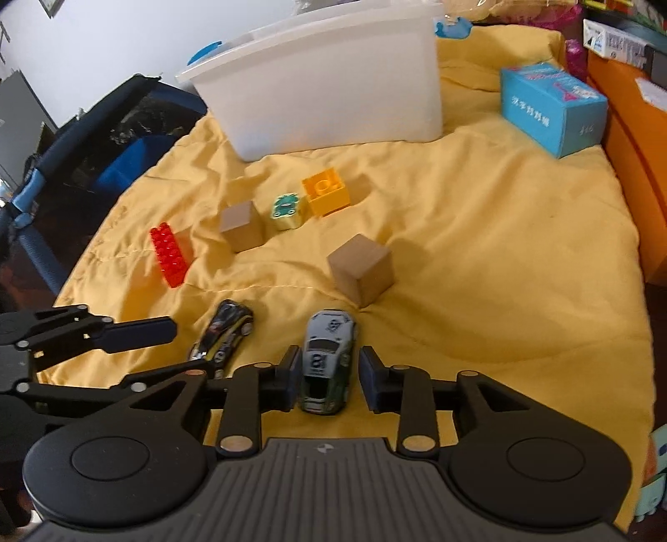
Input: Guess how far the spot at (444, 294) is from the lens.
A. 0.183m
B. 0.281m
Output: A
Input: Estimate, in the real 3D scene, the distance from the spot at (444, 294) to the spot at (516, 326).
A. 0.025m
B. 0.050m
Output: B
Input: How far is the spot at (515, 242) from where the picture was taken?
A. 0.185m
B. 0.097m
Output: A
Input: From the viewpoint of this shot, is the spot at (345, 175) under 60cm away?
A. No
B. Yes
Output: B
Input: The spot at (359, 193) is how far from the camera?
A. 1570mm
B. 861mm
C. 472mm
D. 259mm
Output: D
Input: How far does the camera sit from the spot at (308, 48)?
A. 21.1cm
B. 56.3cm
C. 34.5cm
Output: A
